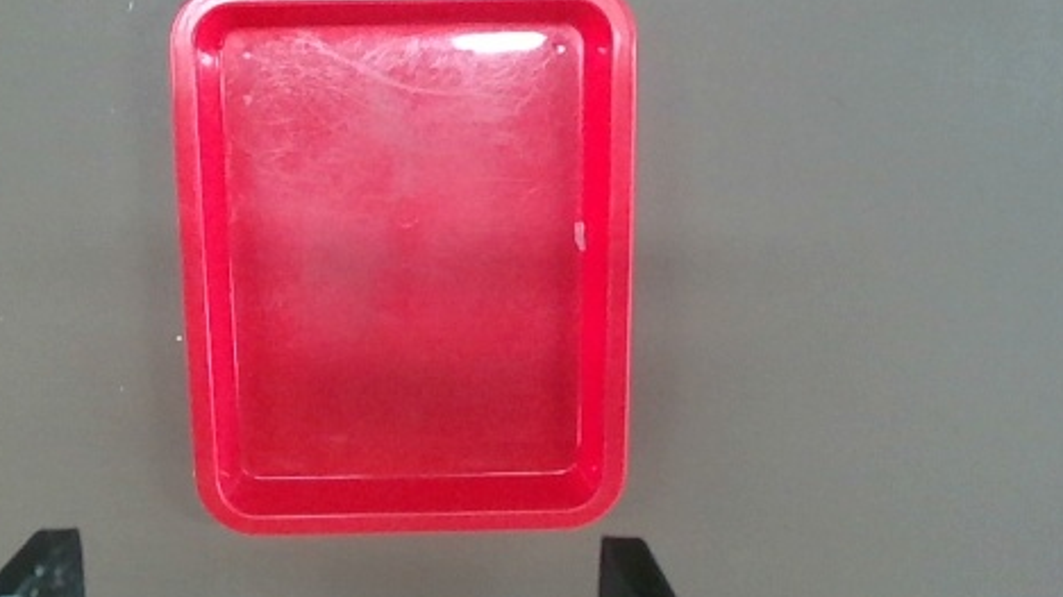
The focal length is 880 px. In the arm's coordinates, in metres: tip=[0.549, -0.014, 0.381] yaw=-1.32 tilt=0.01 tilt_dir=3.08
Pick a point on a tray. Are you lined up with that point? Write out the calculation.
Tray: pixel (405, 153)
Going straight down, the gripper lands at: (386, 251)
Error right in the picture ≈ 0.012 m
Error up in the picture ≈ 0.061 m
Picture right, in the arm's axes = (cos(yaw), sin(yaw)) = (cos(-1.32), sin(-1.32)) = (0.248, -0.969)
Picture up, in the arm's axes = (-sin(yaw), cos(yaw)) = (0.969, 0.248)
Move = error right × picture right + error up × picture up = 0.012 × (0.248, -0.969) + 0.061 × (0.969, 0.248) = (0.062, 0.003) m
Goal = tip + move = (0.549, -0.014) + (0.062, 0.003) = (0.611, -0.011) m
Length of the move = √(0.062² + 0.003²) = 0.062 m
Lined up (within 0.02 m)? 0.062 ≥ 0.02, so no
